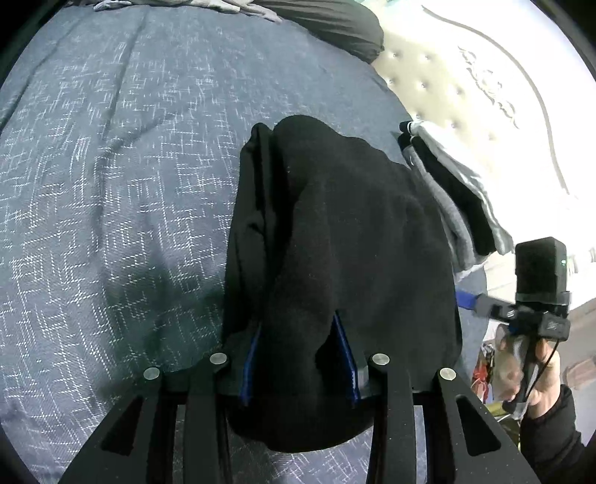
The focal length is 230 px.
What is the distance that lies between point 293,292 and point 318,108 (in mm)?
300

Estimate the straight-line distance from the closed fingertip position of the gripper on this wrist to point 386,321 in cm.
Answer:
5.9

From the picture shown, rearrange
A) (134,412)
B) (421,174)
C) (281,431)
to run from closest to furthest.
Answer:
(134,412) → (281,431) → (421,174)

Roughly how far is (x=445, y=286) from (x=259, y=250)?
15.8 centimetres

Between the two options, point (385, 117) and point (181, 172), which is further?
point (385, 117)

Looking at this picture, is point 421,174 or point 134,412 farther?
point 421,174

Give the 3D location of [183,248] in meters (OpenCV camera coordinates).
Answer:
(-0.067, -0.004, 0.120)

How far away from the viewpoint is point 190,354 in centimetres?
10.6

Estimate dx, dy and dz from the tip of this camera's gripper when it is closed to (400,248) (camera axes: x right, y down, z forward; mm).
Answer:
(74, -39, 25)

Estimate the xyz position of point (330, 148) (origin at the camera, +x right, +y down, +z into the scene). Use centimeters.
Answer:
(1.9, -6.7, 13.2)

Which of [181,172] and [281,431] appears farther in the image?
[181,172]

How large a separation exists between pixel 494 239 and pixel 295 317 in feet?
1.427

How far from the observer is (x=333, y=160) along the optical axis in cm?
12.8

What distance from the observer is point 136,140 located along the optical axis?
0.108 m

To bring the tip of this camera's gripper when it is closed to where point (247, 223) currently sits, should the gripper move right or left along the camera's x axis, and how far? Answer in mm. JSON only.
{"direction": "left", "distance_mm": 31}

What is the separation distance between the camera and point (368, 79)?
567mm

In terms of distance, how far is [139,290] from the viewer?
0.314 feet

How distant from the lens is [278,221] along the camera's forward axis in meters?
0.134

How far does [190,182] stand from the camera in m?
0.132

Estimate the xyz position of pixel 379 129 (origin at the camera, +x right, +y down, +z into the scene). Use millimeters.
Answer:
(174, -276, 431)

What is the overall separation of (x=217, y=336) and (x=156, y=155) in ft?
0.395

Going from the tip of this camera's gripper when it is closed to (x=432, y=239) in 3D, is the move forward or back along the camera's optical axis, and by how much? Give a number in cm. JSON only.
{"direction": "forward", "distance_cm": 4.5}

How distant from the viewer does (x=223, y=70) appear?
0.185 m

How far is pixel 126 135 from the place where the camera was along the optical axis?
10.3 centimetres

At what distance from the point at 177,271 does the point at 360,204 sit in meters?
0.114

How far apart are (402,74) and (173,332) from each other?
995 mm

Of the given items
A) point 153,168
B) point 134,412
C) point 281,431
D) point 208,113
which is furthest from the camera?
point 208,113
